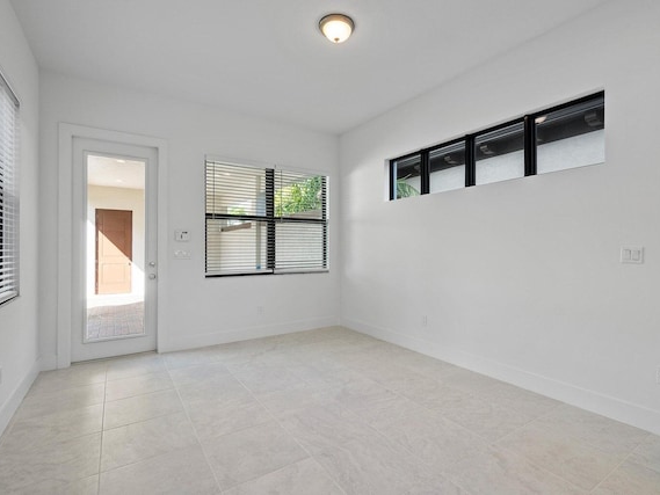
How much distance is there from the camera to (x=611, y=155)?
249 centimetres

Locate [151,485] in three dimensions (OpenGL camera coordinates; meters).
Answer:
(-0.90, -1.19, -1.84)

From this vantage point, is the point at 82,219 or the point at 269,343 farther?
the point at 269,343

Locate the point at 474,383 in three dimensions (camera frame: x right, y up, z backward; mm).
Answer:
(1276, -1192, -3145)

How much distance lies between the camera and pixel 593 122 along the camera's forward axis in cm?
269

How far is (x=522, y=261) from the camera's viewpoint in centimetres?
306

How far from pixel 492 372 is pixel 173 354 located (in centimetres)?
332

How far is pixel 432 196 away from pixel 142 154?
3.24 meters

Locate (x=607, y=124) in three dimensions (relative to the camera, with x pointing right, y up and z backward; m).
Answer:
(1.97, 0.88, -2.52)

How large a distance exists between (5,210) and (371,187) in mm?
3638

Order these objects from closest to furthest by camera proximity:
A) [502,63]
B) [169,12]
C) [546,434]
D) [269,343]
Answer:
[546,434]
[169,12]
[502,63]
[269,343]

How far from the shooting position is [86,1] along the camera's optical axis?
8.54 ft

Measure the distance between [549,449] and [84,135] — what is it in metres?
4.73

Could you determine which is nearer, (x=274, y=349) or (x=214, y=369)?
(x=214, y=369)

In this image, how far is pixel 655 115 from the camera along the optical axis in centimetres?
229

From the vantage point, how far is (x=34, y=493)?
1.80 metres

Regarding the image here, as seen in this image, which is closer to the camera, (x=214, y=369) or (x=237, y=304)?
(x=214, y=369)

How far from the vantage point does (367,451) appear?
2.13 metres

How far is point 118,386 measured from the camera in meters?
3.15

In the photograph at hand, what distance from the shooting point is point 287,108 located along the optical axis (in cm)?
444

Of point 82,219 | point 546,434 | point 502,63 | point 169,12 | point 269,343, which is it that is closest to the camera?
point 546,434

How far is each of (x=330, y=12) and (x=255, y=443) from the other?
9.85ft

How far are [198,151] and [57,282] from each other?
78.6 inches
